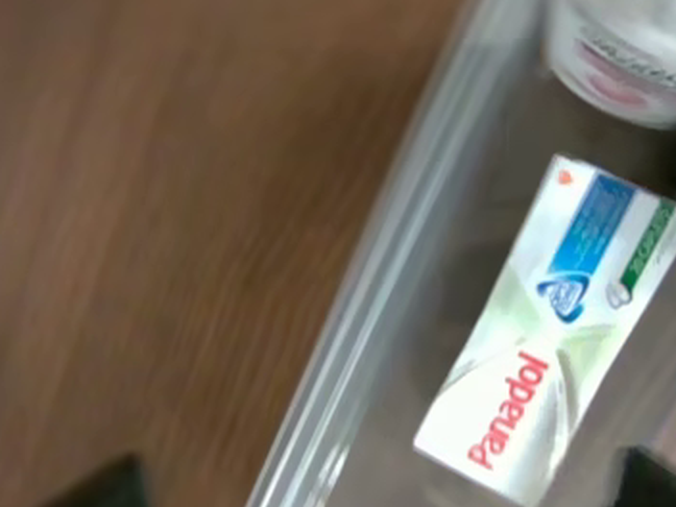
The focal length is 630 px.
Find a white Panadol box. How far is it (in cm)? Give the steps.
Pixel: (602, 239)
Edge pixels: (474, 480), (627, 184)
Size in pixels = sqrt((627 - 474)**2 + (480 - 184)**2) = 333 px
Real size ~ 11.9 cm
Depth = focal length * real size / size in pixels = 630 * 11.9 / 333 = 22.5 cm
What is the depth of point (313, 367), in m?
0.274
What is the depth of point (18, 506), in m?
0.321
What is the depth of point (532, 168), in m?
0.243
